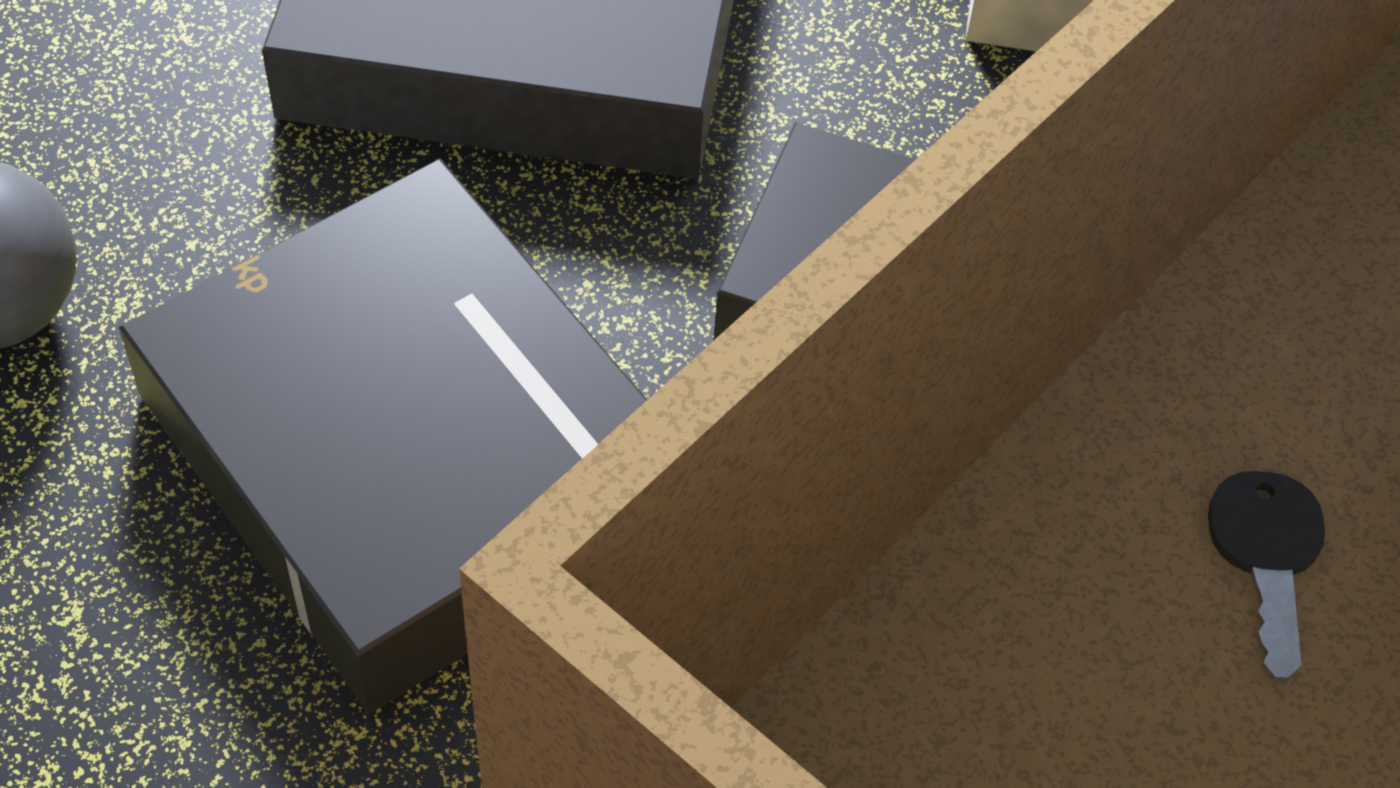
The key located at x=1269, y=552 is at a depth of 444 mm.
The z-distance from the camera to the box located at x=379, y=413 is 429 mm.
A string stretched from the key located at x=1269, y=552 to the box located at x=379, y=413 would measure 182 mm.
The camera sees the spot at pixel x=1331, y=482 at a depth of 458 mm.
In the comparison between the spot at pixel x=536, y=723 and the spot at pixel x=1005, y=69, the closer to the camera is the spot at pixel x=536, y=723.
From the lens, the spot at pixel x=1135, y=470 is about 457 mm away.
From the look of it, the spot at pixel x=1120, y=527 is 449 mm from the camera.
